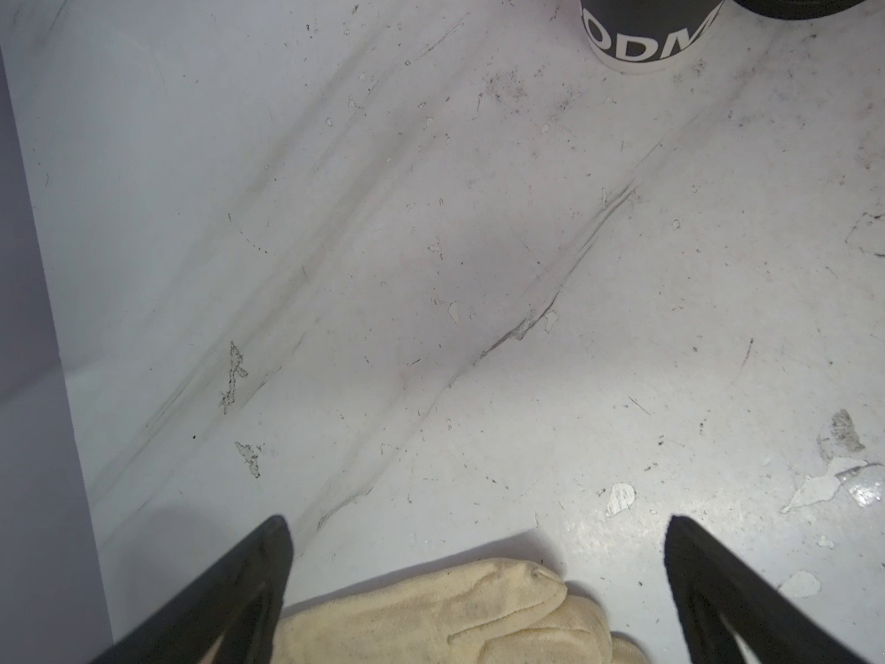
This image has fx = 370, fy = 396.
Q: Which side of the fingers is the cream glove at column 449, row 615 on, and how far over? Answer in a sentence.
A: The sideways correction needed to align the end effector with the cream glove at column 449, row 615 is 0.7 inches left.
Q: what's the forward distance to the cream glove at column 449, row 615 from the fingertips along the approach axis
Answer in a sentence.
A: The approach depth from the fingertips to the cream glove at column 449, row 615 is about 2.3 inches.
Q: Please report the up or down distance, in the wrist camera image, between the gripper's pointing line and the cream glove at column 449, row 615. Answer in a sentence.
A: From the hand camera's perspective, the cream glove at column 449, row 615 is offset from the gripper centerline by 5.6 inches down.
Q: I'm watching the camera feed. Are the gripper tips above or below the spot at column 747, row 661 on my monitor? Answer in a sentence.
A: The gripper tips appear above the spot at column 747, row 661 in the photo.
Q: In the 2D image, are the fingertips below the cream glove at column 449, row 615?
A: No.
